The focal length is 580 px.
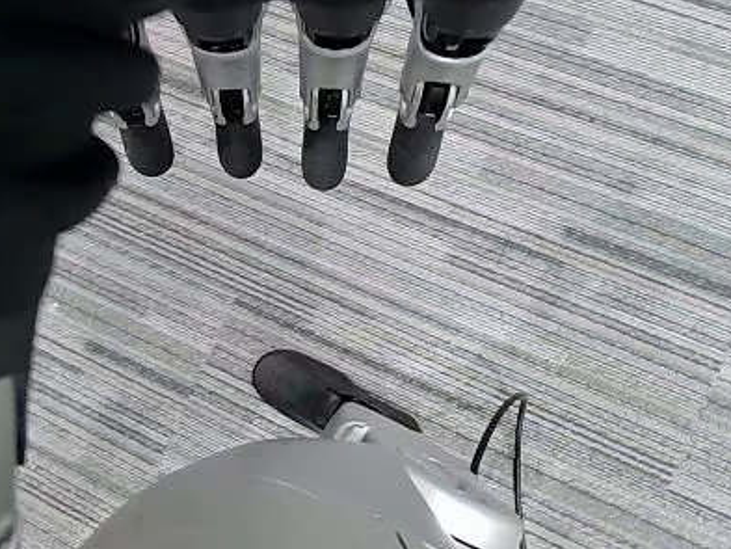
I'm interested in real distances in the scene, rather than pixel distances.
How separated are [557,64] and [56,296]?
1.959 ft

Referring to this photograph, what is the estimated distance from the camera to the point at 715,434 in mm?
598

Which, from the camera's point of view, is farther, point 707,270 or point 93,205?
point 707,270

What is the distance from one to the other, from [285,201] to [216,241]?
0.087 meters

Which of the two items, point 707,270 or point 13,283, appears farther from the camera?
point 707,270

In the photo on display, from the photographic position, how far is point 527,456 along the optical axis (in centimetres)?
60.4

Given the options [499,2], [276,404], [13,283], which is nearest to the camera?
[13,283]

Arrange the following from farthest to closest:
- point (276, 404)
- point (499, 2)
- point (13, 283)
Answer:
point (276, 404)
point (499, 2)
point (13, 283)

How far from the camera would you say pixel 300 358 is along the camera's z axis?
0.609m

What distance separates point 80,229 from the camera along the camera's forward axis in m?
0.644

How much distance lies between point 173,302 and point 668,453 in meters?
0.516

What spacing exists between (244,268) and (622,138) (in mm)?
404

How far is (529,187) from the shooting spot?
0.639m

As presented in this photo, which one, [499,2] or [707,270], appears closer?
[499,2]

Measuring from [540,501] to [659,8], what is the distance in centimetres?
50.7

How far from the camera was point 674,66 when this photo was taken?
25.63 inches

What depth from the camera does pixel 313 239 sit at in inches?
24.88

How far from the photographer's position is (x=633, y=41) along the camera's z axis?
65.6cm

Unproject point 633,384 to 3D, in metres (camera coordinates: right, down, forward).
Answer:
(0.255, 0.108, 0.610)

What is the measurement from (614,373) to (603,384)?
0.015 meters

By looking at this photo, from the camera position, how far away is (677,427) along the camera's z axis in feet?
1.970

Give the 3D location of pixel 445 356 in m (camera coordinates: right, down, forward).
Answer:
(0.080, 0.085, 0.617)

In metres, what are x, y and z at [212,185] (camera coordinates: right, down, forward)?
(-0.170, -0.100, 0.644)
